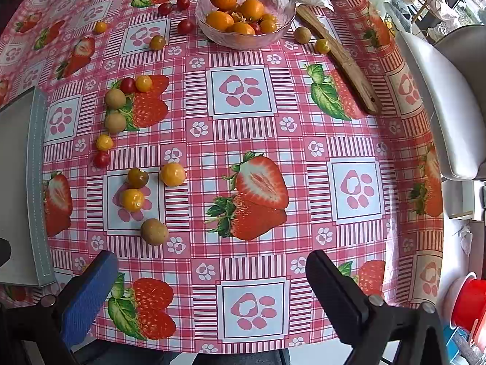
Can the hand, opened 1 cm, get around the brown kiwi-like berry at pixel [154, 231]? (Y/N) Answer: N
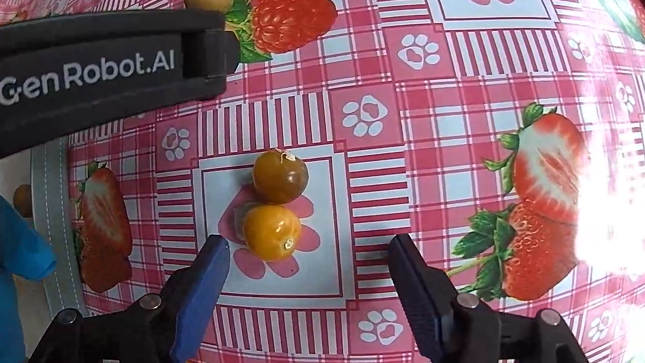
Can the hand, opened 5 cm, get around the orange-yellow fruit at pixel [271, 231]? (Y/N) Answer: Y
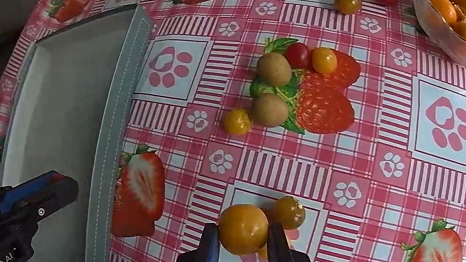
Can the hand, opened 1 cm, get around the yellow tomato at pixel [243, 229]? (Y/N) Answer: N
